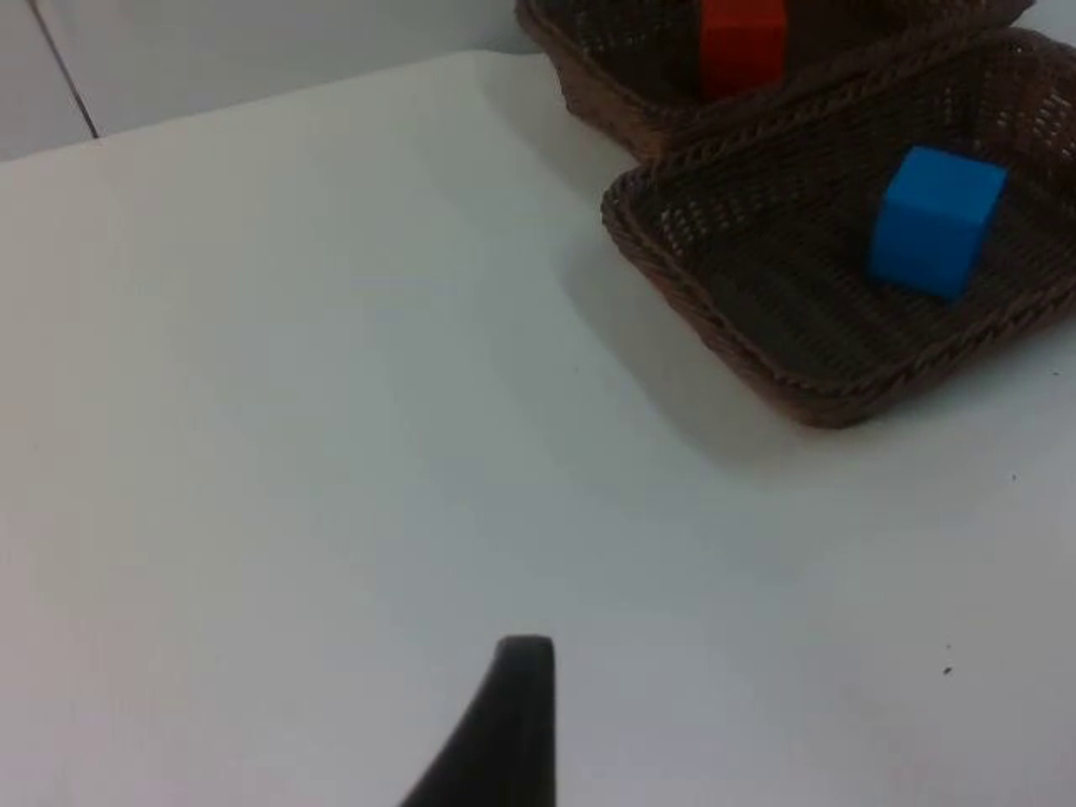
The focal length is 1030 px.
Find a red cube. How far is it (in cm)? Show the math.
Position in the image: (742, 42)
Opposite edges: (700, 50), (784, 50)
Apparent span = 784 - 700 = 84 px
Physical span ≈ 5.0 cm
Depth = focal length · physical span / apparent span = 1030 · 5.0 / 84 = 61.3 cm
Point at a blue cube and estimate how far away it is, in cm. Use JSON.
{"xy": [935, 221], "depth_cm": 51.0}
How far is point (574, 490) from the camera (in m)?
0.496
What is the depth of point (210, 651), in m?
0.454
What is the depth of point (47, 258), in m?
0.638
